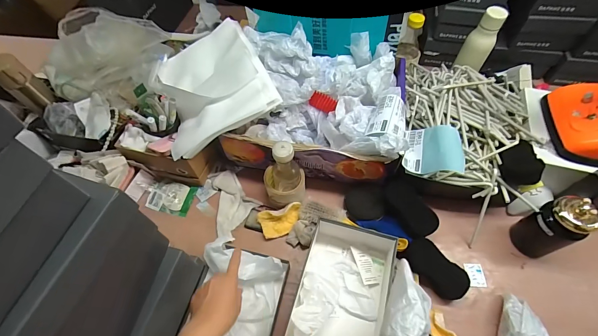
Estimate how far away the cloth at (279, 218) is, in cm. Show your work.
Edge pixels: (257, 218), (300, 206)
Actual size ≈ 9.9 cm
Apparent size = √((300 − 257)² + (218 − 206)²) = 45 px
Focal length ≈ 290 px
Distance from the camera = focal length × actual size ÷ apparent size = 290 × 9.9 ÷ 45 = 63.8 cm
